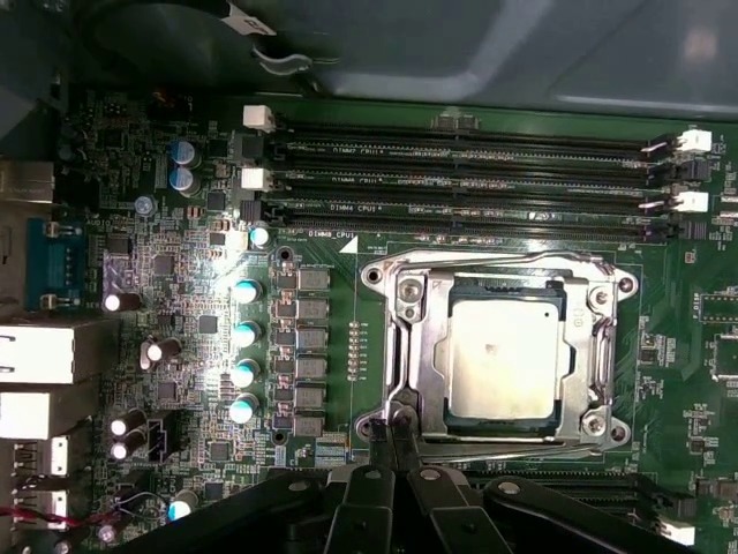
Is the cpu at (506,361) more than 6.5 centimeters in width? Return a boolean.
False
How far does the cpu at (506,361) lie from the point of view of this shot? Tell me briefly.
In camera coordinates, the cpu at (506,361) has a depth of 16.4 centimeters.
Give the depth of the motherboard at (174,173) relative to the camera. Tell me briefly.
From where the picture was taken, the motherboard at (174,173) is about 15.6 centimeters away.
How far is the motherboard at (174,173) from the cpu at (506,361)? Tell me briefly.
A string stretched from the motherboard at (174,173) to the cpu at (506,361) would measure 13.4 centimeters.
